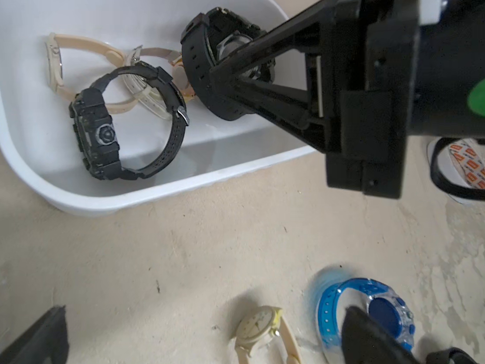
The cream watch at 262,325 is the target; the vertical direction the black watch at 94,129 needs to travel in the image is down.
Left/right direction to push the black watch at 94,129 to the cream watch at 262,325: right.
